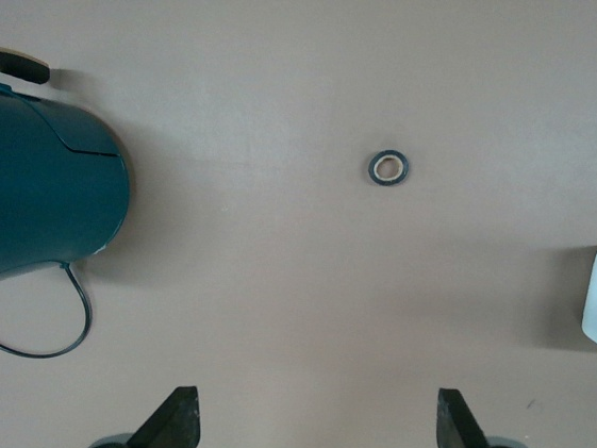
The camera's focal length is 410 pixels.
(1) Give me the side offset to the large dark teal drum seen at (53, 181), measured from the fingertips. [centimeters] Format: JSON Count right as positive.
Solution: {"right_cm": -31.1}
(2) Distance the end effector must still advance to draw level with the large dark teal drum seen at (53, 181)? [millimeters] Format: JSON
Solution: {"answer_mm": 299}
